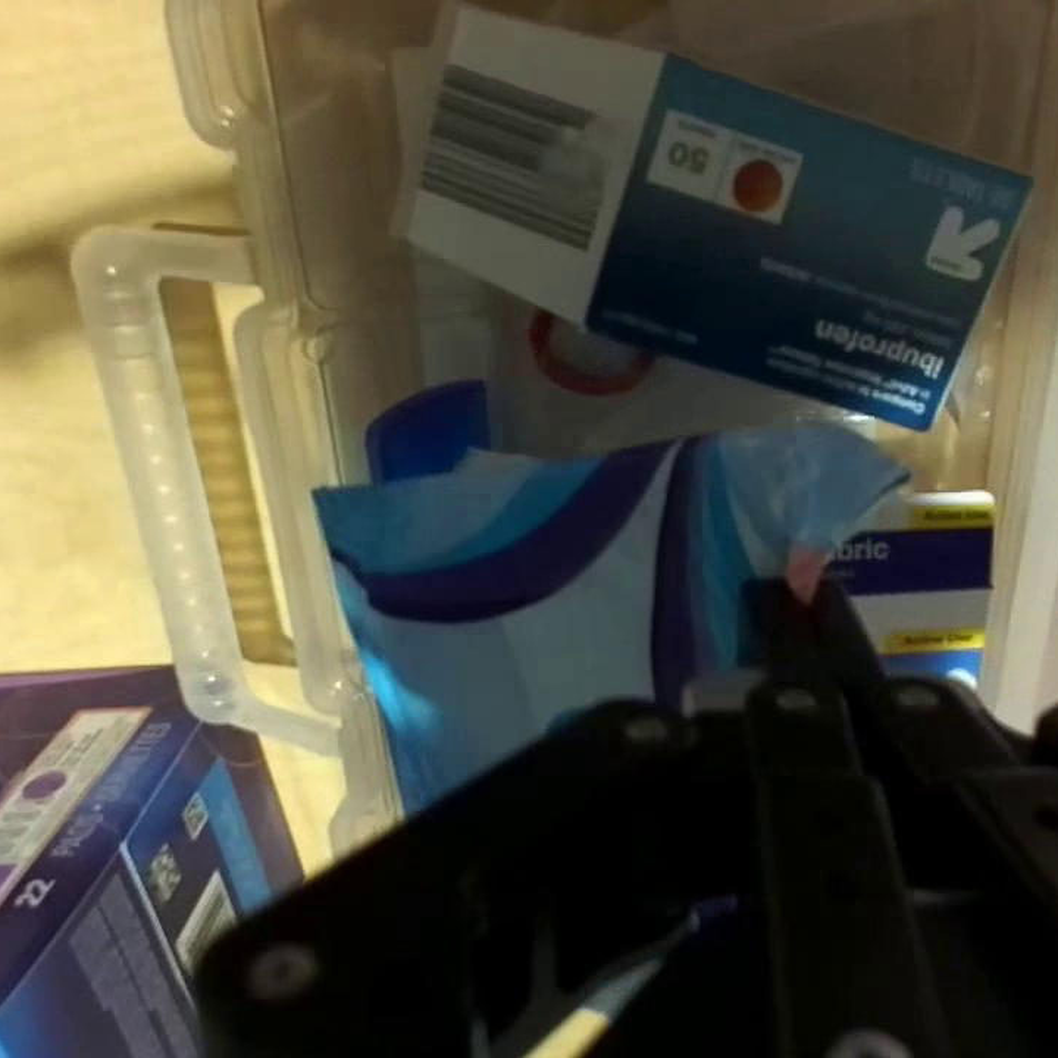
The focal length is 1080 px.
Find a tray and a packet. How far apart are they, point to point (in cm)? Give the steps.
Tray: at (1048, 397), depth ~ 24.1 cm
Packet: at (525, 632), depth ~ 17.7 cm
Difference in the image plane ~ 12.2 cm
Depth difference = 24.1 - 17.7 = 6.4 cm
Total distance = sqrt(difference in the image plane**2 + depth difference**2) = sqrt(12.2**2 + 6.4**2) = 13.8 cm
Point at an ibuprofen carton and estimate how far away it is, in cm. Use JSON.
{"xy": [791, 252], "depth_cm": 20.2}
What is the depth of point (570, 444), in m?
0.289
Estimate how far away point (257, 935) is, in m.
0.089
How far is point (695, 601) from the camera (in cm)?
17.1
